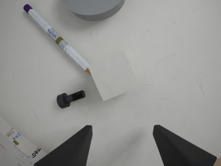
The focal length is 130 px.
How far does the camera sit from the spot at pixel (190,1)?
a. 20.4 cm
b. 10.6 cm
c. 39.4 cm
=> b.
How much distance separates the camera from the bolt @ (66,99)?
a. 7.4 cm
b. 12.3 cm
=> b.
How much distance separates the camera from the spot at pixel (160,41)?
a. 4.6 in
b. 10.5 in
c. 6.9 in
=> a.
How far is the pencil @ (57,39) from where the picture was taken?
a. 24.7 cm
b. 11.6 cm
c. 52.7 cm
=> b.
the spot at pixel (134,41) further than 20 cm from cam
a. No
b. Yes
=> a.
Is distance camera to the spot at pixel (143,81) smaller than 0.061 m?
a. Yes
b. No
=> b.
